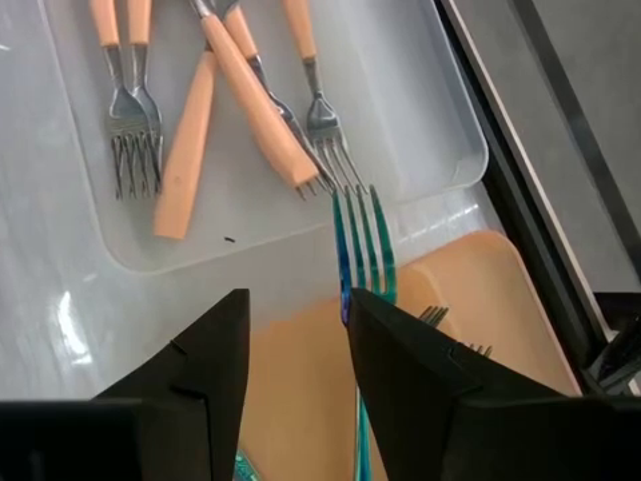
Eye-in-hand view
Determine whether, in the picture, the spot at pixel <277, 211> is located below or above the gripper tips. above
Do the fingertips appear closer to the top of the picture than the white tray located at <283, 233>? no
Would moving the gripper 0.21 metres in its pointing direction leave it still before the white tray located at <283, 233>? no
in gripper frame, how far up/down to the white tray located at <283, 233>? 0.030 metres down
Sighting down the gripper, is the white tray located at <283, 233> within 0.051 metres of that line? yes
